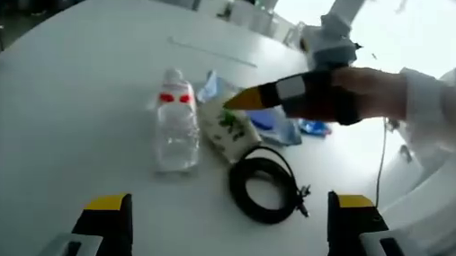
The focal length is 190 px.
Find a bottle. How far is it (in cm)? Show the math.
Pixel: (176, 119)
Edge pixels: (156, 120), (197, 120)
Span in the image = 197 - 156 = 41 px
True span ≈ 5.0 cm
Distance = focal length × true span / span in the image = 190 × 5.0 / 41 = 23.2 cm
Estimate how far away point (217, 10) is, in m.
3.144
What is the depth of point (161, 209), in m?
0.175
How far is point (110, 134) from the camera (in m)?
0.214
